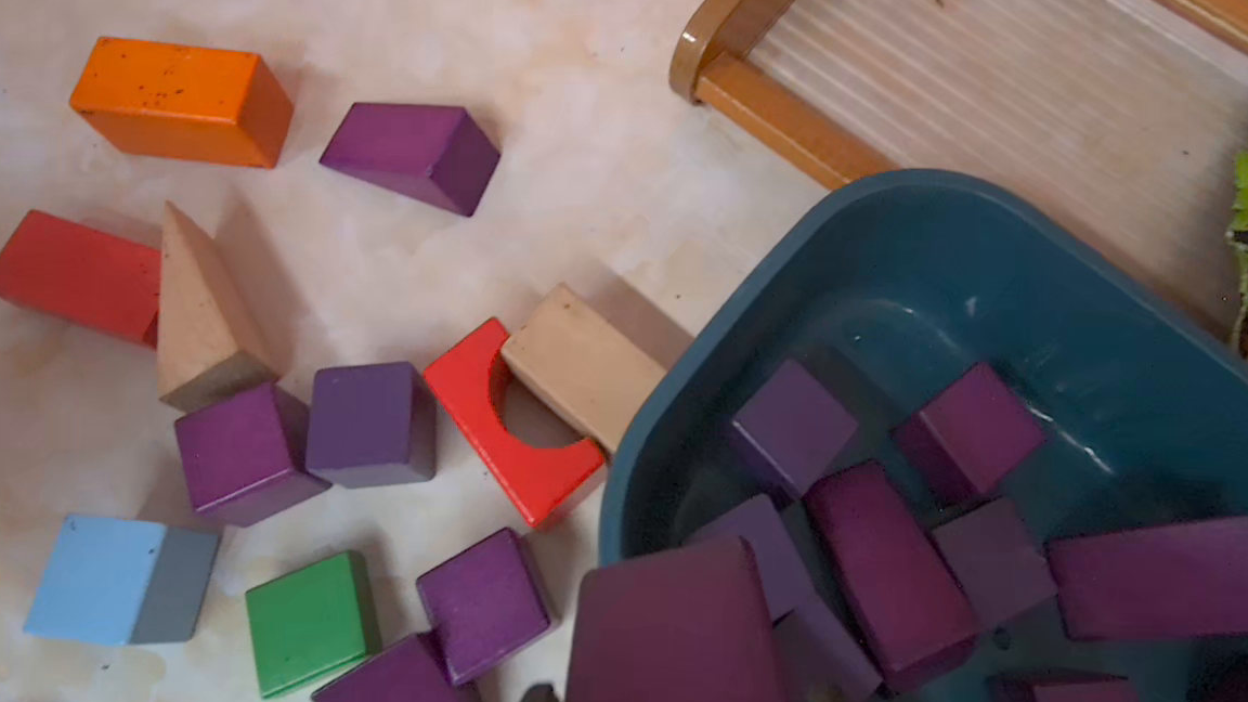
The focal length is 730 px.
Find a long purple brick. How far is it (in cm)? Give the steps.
Position in the image: (910, 603)
Endpoints: (845, 594), (936, 552)
Size in the image = √((936 − 845)² + (594 − 552)²) = 100 px
True size ≈ 3.0 cm
Depth = focal length × true size / size in the image = 730 × 3.0 / 100 = 21.9 cm
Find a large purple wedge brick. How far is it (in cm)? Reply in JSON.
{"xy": [1170, 582], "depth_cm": 21.5}
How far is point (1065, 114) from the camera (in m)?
0.309
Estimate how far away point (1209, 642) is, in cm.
23.5
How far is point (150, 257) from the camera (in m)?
0.248
